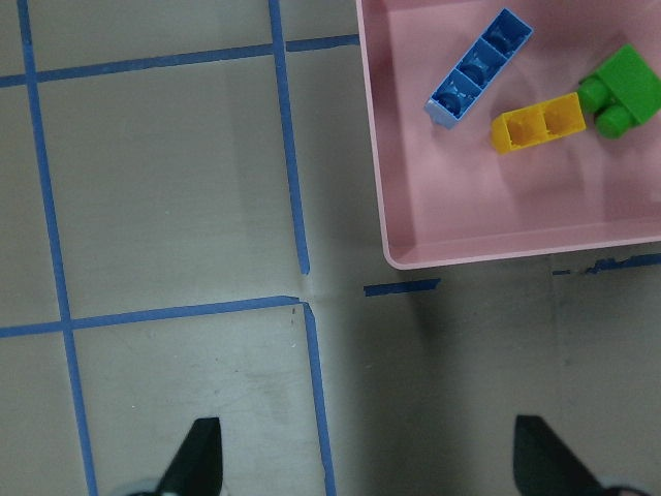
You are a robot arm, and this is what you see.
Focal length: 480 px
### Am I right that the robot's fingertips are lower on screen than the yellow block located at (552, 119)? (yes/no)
Yes.

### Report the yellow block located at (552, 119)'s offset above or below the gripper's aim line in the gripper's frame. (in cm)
Move 14.4cm up.

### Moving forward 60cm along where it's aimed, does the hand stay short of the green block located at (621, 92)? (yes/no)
No.

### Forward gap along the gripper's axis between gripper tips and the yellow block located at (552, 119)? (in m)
About 0.273m.

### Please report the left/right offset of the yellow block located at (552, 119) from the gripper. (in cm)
Estimate: 17.9cm right.

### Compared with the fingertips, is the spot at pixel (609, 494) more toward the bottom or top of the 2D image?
The spot at pixel (609, 494) is closer to the bottom edge than the fingertips.

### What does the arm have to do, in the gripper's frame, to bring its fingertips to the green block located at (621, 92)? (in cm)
It's 24.0cm right, 16.7cm up and 27.6cm forward in the gripper's frame.

